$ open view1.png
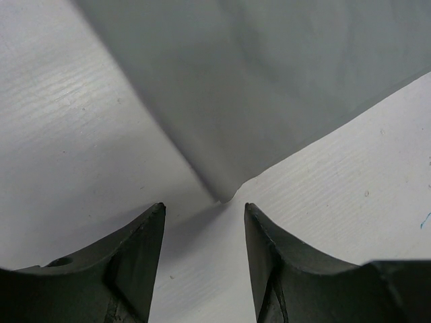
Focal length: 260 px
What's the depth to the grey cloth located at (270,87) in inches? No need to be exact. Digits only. 6
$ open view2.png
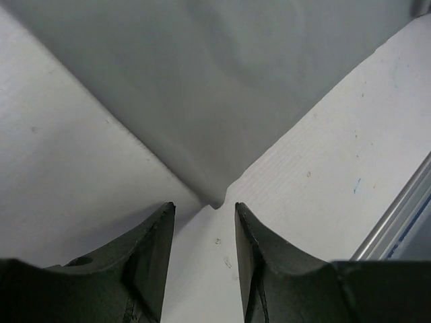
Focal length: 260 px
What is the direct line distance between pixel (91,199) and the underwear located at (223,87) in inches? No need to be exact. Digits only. 4
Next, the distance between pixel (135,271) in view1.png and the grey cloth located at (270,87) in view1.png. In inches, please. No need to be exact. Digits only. 5
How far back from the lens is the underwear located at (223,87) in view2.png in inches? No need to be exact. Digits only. 6
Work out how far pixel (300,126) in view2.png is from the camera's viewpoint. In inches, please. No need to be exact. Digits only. 8
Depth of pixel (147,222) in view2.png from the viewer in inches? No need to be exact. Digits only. 4
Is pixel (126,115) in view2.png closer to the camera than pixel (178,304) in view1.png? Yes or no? Yes.
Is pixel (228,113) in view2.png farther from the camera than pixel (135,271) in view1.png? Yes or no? Yes.
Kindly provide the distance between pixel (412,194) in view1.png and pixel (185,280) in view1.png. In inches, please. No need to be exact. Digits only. 8
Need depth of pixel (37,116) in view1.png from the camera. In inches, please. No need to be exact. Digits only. 5
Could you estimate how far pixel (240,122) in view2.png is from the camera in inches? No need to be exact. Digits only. 6
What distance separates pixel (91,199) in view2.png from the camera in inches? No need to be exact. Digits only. 5
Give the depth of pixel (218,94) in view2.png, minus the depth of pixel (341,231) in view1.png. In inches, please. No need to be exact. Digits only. -2
